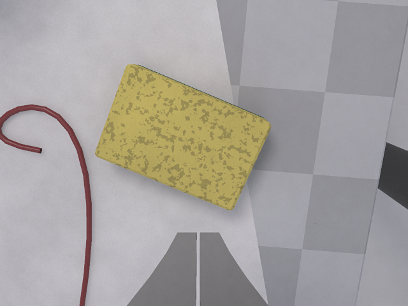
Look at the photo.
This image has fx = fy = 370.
- distance from camera to the sponge at (181, 136) (mm): 224
- distance from camera to the surface at (334, 195) (mm): 259
- distance from camera to the surface at (136, 158) (mm): 228
- distance from camera to the surface at (125, 210) (mm): 264
- distance from camera to the surface at (38, 227) (mm): 269
- distance from camera to the surface at (49, 206) (mm): 265
- viewer distance to the surface at (400, 278) (mm): 1020
- the surface at (198, 35) observed depth (mm): 238
